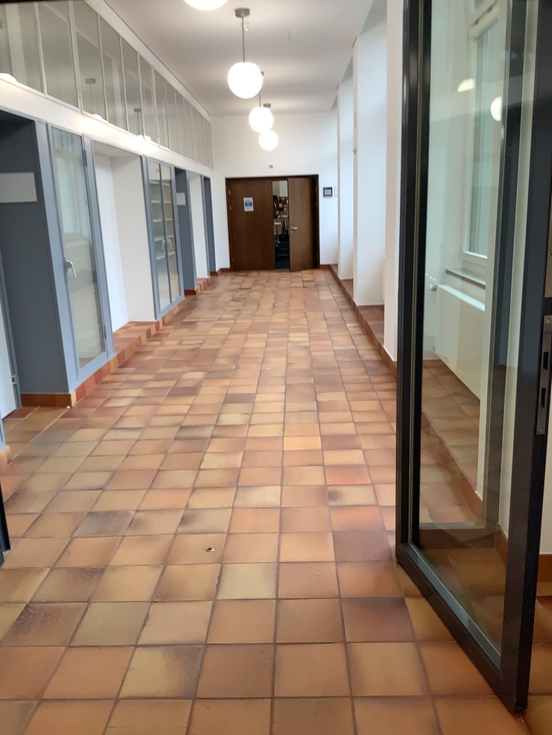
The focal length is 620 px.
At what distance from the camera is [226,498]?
333cm

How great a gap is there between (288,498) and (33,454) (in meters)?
1.74

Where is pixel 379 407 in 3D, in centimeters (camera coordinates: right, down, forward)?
(78, 30, 471)

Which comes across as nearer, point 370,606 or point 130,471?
point 370,606

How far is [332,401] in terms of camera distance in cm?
488

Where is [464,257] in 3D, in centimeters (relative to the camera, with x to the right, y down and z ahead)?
(144, -83, 473)

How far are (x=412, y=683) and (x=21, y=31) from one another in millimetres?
4407

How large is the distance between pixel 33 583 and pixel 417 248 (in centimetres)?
209

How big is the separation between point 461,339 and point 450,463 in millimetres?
1302

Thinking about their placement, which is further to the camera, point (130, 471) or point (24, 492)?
point (130, 471)

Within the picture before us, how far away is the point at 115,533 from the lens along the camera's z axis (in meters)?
3.00

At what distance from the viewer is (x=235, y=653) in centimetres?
217

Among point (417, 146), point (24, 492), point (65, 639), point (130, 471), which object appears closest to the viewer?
point (65, 639)

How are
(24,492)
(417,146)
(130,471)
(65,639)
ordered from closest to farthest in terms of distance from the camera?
1. (65,639)
2. (417,146)
3. (24,492)
4. (130,471)

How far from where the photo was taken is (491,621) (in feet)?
7.24

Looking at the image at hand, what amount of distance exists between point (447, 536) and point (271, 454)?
1.36 metres

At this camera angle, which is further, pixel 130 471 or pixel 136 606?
pixel 130 471

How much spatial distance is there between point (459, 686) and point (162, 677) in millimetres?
961

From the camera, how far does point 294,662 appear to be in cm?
212

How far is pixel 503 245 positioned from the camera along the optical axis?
250cm

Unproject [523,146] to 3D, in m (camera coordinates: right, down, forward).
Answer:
(0.91, -0.81, 2.27)

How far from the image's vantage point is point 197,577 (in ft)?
8.66

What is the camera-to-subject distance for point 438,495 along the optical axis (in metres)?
3.20
